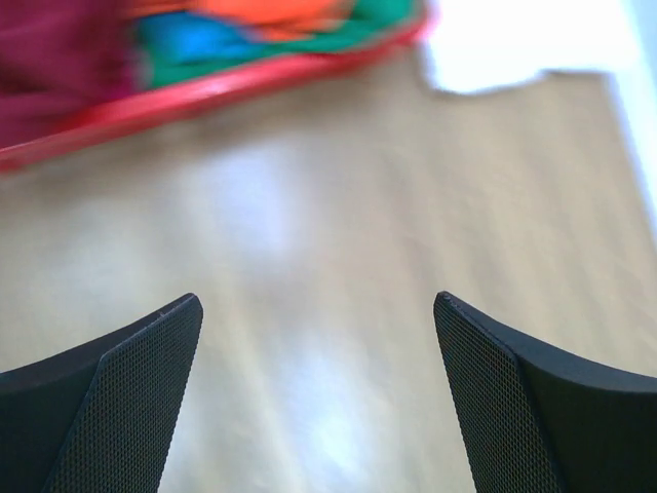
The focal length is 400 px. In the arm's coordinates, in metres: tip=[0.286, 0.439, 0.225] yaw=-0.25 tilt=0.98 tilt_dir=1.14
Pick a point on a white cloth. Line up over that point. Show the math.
White cloth: at (487, 45)
Spot straight below the gripper: (264, 292)
Error right in the image ≈ 0.217 m
Error up in the image ≈ 0.240 m
Image right, in the arm's axes = (cos(yaw), sin(yaw)) = (cos(-0.25), sin(-0.25)) = (0.969, -0.247)
Image up, in the arm's axes = (-sin(yaw), cos(yaw)) = (0.247, 0.969)
Move = error right * image right + error up * image up = 0.217 * (0.969, -0.247) + 0.240 * (0.247, 0.969) = (0.270, 0.179) m
Goal = tip + move = (0.286, 0.439) + (0.270, 0.179) = (0.556, 0.618) m
Length of the move = sqrt(0.270^2 + 0.179^2) = 0.324 m
Already lined up (within 0.02 m)? 0.324 >= 0.02, so no
